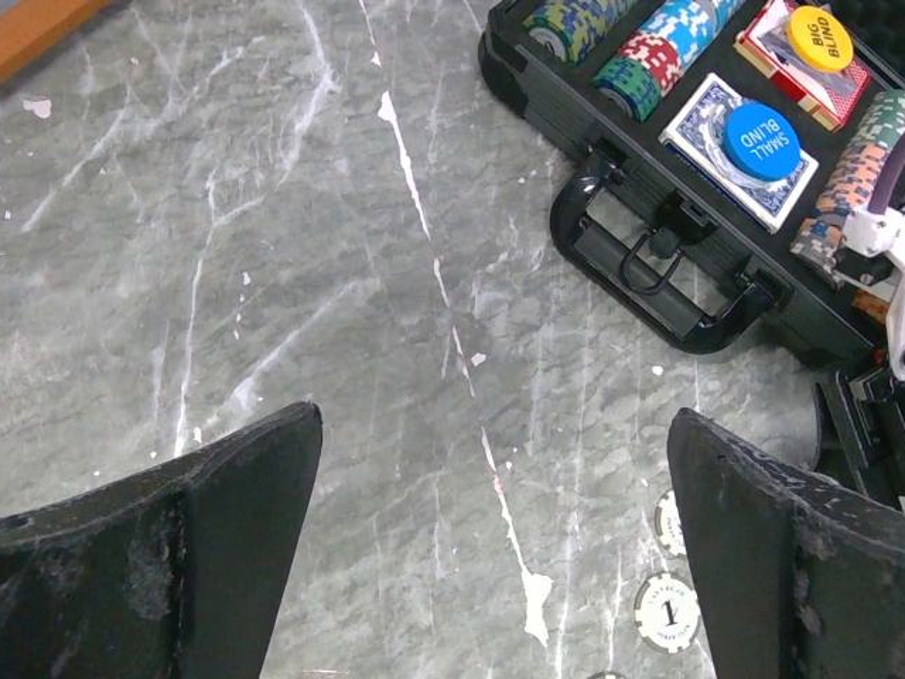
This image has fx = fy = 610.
From the wrist camera view, how far is the yellow button at <819, 38> from the fingertips in millimetres? Return JSON.
Answer:
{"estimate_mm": 388}
How far must I translate sideways so my jaws align with the blue button at <761, 142> in millimetres? Return JSON. Use signs: + is right.
Answer:
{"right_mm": 146}
How far forward must the end effector still travel before its fingertips draw level with the blue button at <761, 142> in millimetres? Return JSON.
Answer:
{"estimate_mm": 234}
